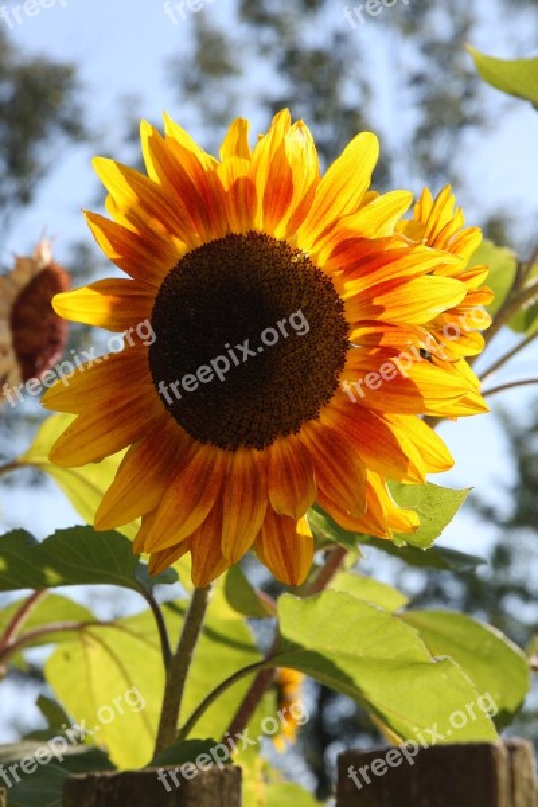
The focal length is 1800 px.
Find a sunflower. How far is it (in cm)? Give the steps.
Pixel: (258, 349)
Endpoints: (275, 574), (279, 114)
Apparent size = √((279 − 275)² + (574 − 114)²) = 460 px
True size ≈ 19.2 cm
Depth = focal length × true size / apparent size = 1800 × 19.2 / 460 = 75.1 cm
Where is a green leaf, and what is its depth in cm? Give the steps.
Pixel: (377, 665)
Endpoints: (280, 605), (495, 737)
Apparent size = √((495 − 280)² + (737 − 605)²) = 252 px
True size ≈ 10.8 cm
Depth = focal length × true size / apparent size = 1800 × 10.8 / 252 = 77.1 cm
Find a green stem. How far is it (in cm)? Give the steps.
Pixel: (271, 673)
Endpoints: (223, 741), (340, 546)
Apparent size = √((340 − 223)² + (741 − 546)²) = 227 px
True size ≈ 11.2 cm
Depth = focal length × true size / apparent size = 1800 × 11.2 / 227 = 88.8 cm
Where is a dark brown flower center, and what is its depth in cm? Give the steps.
Pixel: (246, 342)
Endpoints: (230, 449), (262, 234)
Apparent size = √((262 − 230)² + (449 − 234)²) = 217 px
True size ≈ 9.2 cm
Depth = focal length × true size / apparent size = 1800 × 9.2 / 217 = 76.3 cm
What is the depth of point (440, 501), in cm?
72.5
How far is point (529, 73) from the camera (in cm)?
90.5
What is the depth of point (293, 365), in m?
0.756
